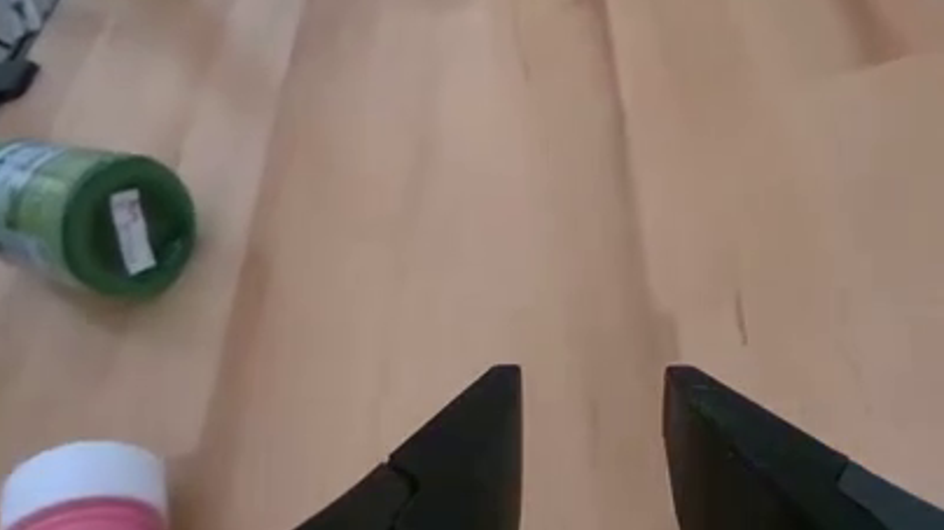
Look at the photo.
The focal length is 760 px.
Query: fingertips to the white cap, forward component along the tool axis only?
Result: 0.062 meters
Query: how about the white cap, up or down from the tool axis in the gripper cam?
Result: down
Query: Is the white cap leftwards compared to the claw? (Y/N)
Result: Y
